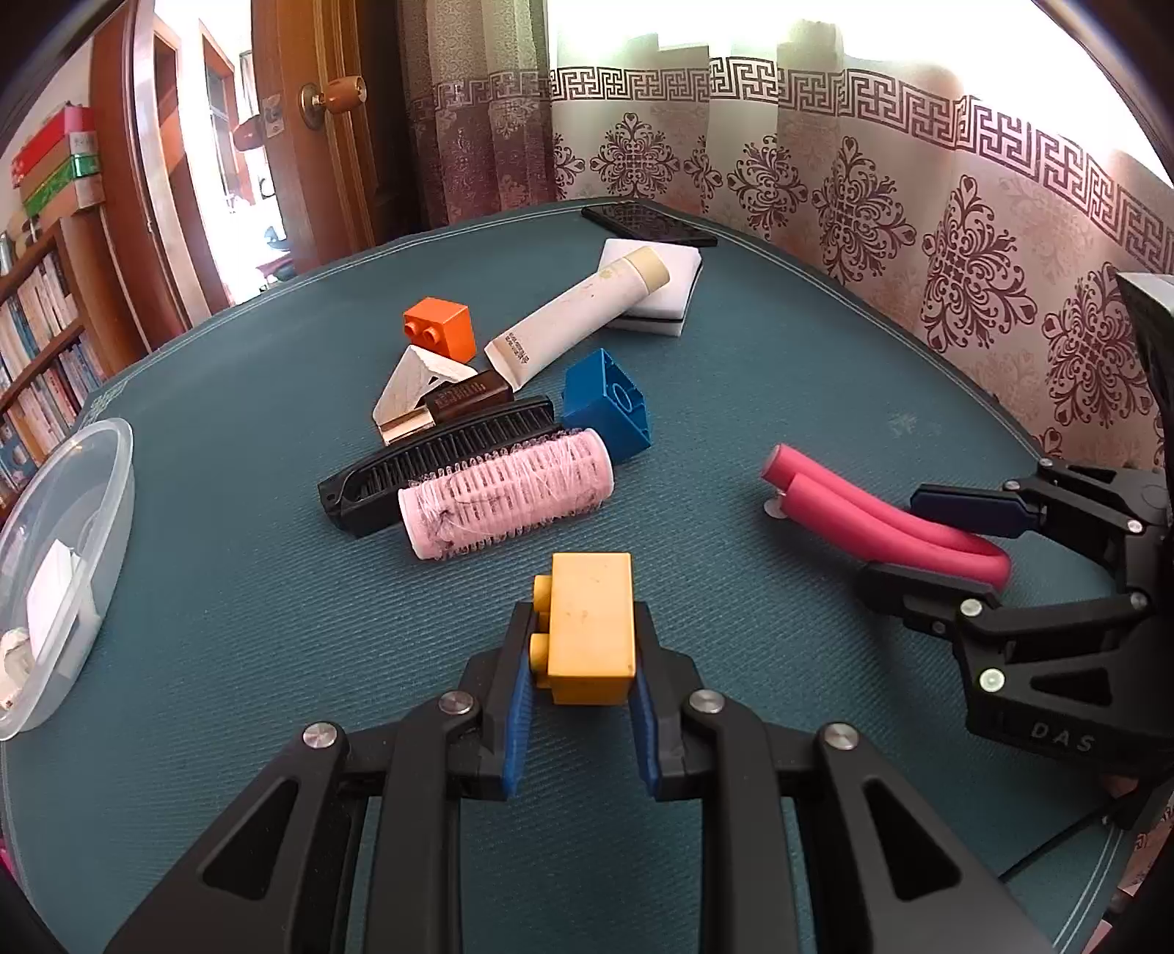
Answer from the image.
<question>If a function returns true when its first argument is nearer the camera, does `check(the pink hair roller, the white sponge)` return true?</question>
<answer>yes</answer>
<question>A graduated filter darkens the photo progressively toward its bottom edge. Which of the white tube or the yellow brick located at [590, 628] gets darkened more?</question>
<answer>the yellow brick</answer>
